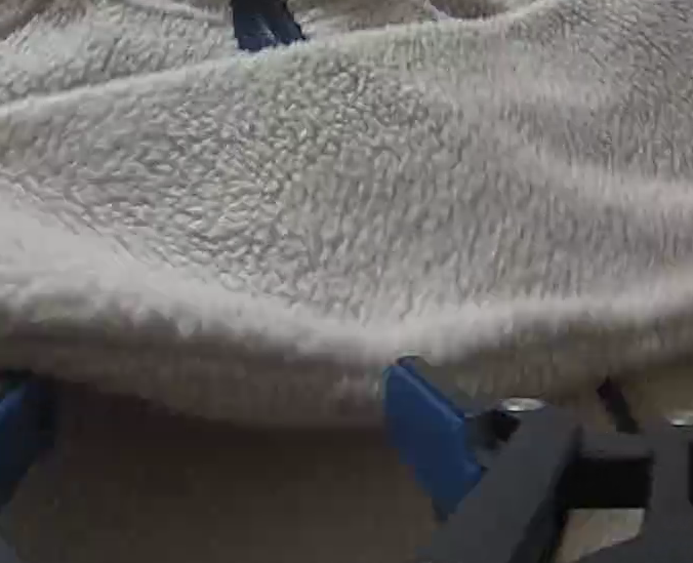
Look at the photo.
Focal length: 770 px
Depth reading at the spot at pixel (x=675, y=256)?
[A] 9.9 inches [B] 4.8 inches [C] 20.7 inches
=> [A]
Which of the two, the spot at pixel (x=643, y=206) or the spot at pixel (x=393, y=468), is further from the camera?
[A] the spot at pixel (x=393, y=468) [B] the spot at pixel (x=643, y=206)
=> [B]
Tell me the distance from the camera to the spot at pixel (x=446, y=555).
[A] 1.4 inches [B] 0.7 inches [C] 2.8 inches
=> [C]
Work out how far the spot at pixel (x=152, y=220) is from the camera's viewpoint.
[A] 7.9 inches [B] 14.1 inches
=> [A]
